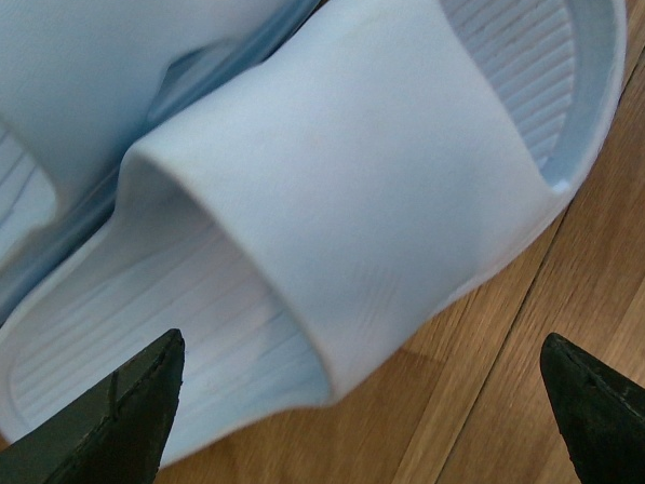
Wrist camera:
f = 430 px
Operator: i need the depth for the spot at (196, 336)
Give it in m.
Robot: Approximately 0.152 m.
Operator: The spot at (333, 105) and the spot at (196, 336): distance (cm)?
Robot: Approximately 9.9 cm.
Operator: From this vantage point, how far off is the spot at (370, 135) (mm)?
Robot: Approximately 92 mm.
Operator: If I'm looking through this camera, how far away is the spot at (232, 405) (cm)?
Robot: Approximately 15.4 cm.
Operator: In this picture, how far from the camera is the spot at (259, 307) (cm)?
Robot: Approximately 15.1 cm.
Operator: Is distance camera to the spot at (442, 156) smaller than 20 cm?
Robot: Yes.
